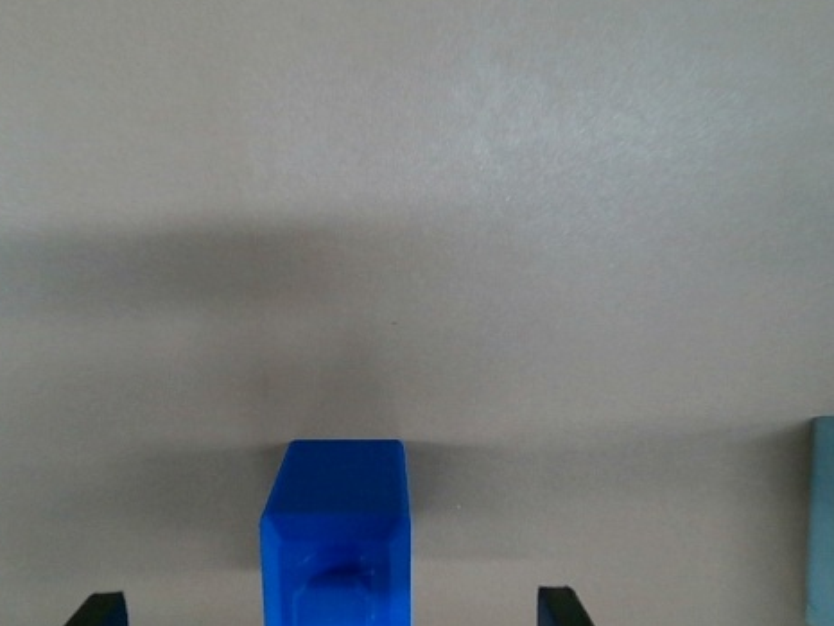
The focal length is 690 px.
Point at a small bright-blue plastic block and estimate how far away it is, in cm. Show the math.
Position in the image: (336, 515)
Endpoints: (260, 545), (409, 545)
Size in pixels = 409 - 260 = 149 px
Real size ~ 4.5 cm
Distance = focal length * real size / size in pixels = 690 * 4.5 / 149 = 20.8 cm
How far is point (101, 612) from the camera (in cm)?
12.9
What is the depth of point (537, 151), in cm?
25.0
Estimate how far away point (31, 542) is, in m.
0.285
